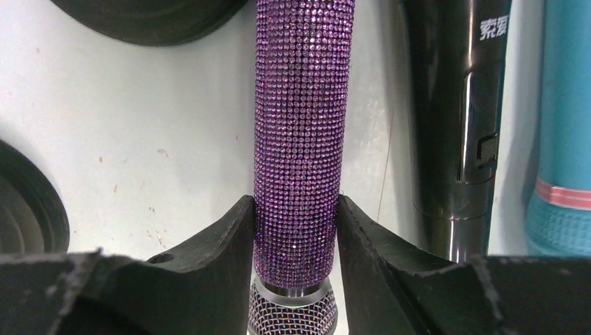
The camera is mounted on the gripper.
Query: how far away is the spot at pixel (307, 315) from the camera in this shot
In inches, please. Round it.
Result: 5 in.
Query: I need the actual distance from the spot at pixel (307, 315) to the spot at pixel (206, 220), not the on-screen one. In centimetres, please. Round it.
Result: 8 cm.
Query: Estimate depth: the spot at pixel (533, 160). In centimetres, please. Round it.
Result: 16 cm.
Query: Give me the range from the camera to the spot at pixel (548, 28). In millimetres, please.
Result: 115 mm.
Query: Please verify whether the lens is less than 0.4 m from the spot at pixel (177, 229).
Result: Yes.
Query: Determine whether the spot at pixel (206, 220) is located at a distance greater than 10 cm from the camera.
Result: Yes.
